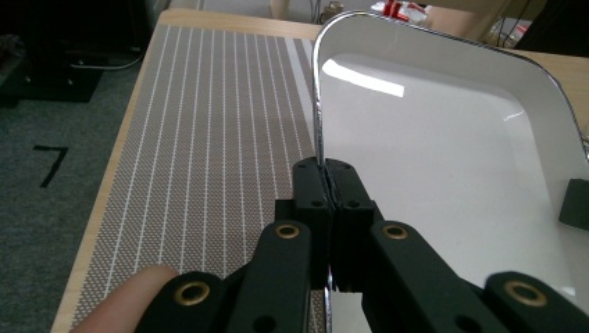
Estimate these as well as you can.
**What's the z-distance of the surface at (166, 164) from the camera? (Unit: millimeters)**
227

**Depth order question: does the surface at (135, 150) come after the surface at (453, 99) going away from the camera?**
Yes.

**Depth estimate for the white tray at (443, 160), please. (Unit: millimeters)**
151

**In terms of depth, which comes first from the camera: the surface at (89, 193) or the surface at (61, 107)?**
surface at (89, 193)

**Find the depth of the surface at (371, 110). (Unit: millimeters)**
146

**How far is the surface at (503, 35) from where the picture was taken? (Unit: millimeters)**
1828

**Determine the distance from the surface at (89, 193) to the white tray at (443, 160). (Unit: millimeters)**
1026

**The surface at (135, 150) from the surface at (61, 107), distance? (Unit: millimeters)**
1163

